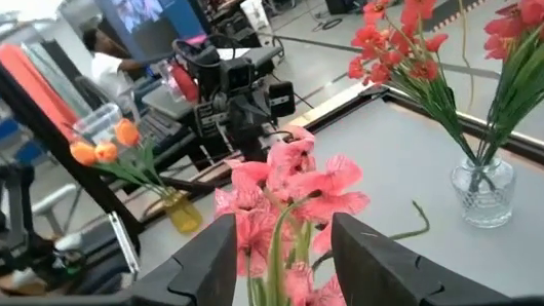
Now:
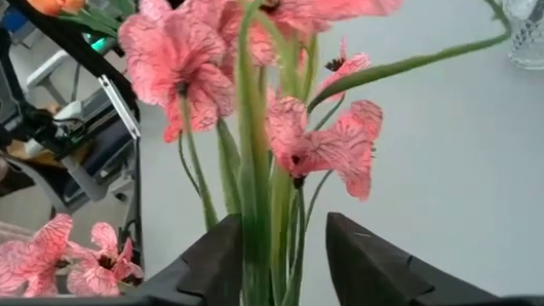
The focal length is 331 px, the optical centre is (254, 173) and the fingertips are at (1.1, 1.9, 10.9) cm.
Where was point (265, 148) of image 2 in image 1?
[284, 295]
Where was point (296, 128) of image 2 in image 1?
[308, 285]
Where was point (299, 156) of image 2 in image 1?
[309, 303]
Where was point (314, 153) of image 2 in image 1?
[319, 301]
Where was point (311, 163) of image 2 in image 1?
out of view
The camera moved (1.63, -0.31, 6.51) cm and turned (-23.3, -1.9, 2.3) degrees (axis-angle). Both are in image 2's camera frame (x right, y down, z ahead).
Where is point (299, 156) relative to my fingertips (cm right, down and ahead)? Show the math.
Same point in image 1: (309, 303)
Lens distortion: small, but there's too little parallax to triangulate reliably
Estimated depth ≈ 11.1 cm
Right of the camera = (x - centre x) × depth / focal length = (299 - 254) × 11.1 / 331 = 1.5 cm
Down from the camera = (y - centre y) × depth / focal length = (156 - 173) × 11.1 / 331 = -0.6 cm
From the fingertips = (right, down, depth) - fingertips = (1.5, -0.6, 11.1) - (1.1, 1.9, 10.9) = (0.4, -2.5, 0.2) cm
Is that point where the fingertips would close? no
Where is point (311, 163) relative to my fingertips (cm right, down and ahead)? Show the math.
Same point in image 1: out of view, so can't triangulate
Estimated depth ≈ 11.1 cm
Right of the camera = (x - centre x) × depth / focal length = (311 - 254) × 11.1 / 331 = 1.9 cm
Down from the camera = (y - centre y) × depth / focal length = (163 - 173) × 11.1 / 331 = -0.3 cm
From the fingertips = (right, down, depth) - fingertips = (1.9, -0.3, 11.1) - (1.1, 1.9, 10.9) = (0.8, -2.2, 0.2) cm
Is that point where the fingertips would close? no
